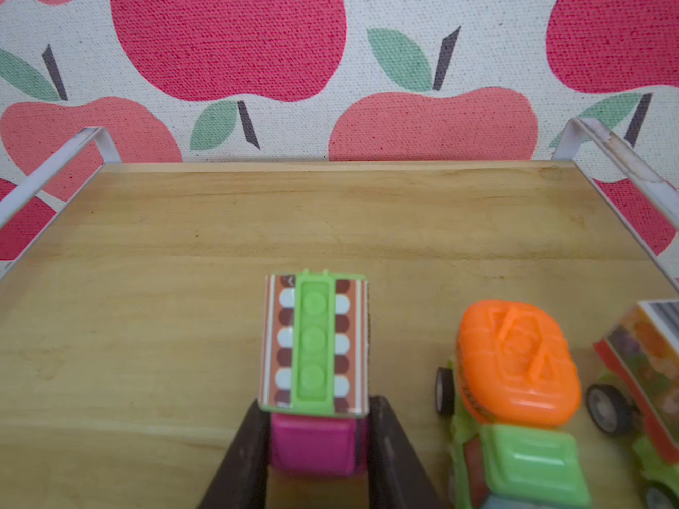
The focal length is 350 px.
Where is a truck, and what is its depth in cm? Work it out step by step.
Location: (506, 382)
Endpoints: (449, 429), (568, 418)
Span in pixels = sqrt((568 - 449)^2 + (429 - 418)^2) = 120 px
Real span: about 2.9 cm
Distance = focal length * real span / span in pixels = 350 * 2.9 / 120 = 8.5 cm
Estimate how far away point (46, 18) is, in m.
0.28
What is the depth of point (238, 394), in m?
0.12
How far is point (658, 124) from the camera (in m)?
0.29
